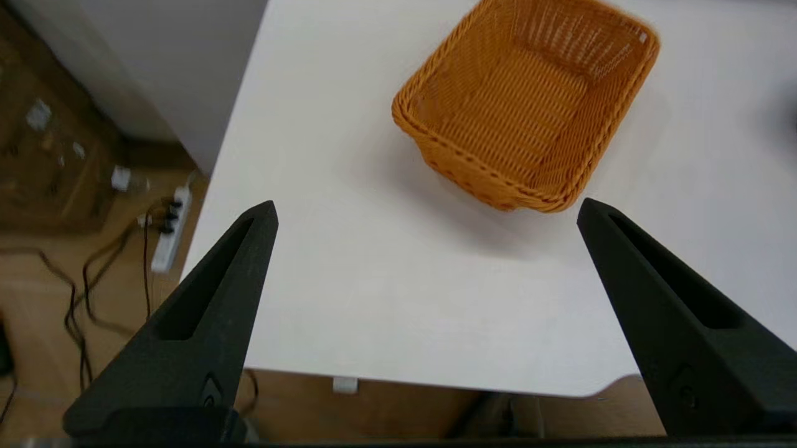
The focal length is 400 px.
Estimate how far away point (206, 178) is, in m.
1.170
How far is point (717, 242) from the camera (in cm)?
44.7
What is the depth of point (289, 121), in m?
0.463
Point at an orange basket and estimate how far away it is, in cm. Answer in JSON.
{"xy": [513, 103], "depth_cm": 48.8}
